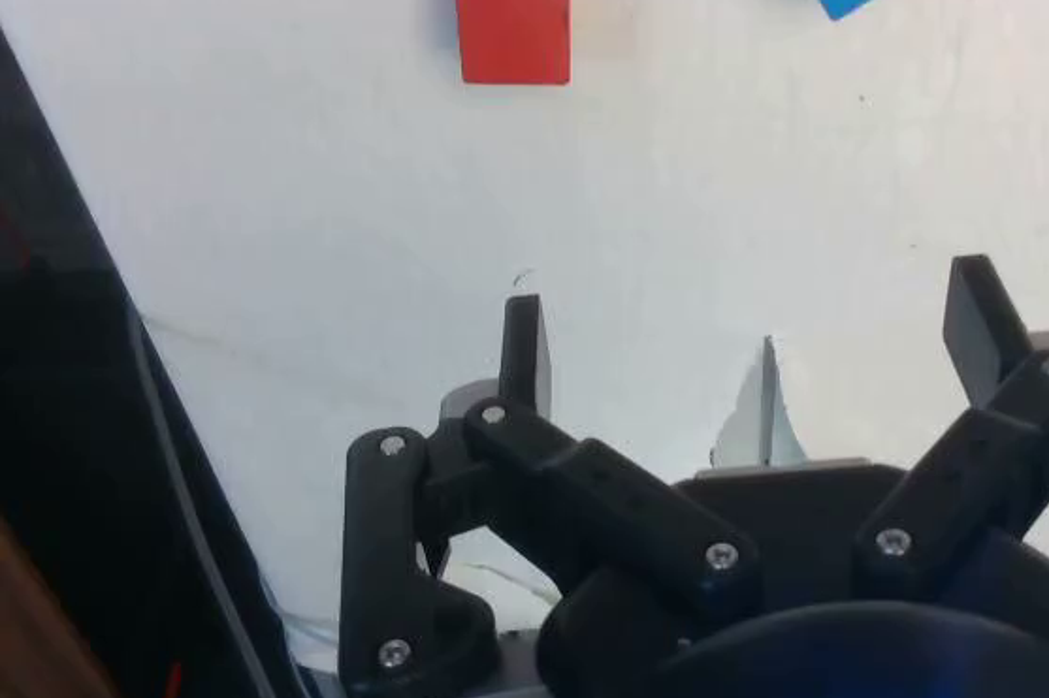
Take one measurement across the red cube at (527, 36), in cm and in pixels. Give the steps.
Real size ~ 4.8 cm
Opposite edges: (460, 36), (569, 36)
Size in pixels = 569 - 460 = 109 px
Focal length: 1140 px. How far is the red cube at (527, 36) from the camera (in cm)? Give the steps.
Distance from the camera = focal length * real size / size in pixels = 1140 * 4.8 / 109 = 50.2 cm
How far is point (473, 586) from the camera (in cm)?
88.6
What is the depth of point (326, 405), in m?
0.75
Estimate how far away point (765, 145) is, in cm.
60.7
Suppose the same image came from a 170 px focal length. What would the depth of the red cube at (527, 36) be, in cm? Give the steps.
Distance from the camera = focal length * real size / size in pixels = 170 * 4.8 / 109 = 7.5 cm
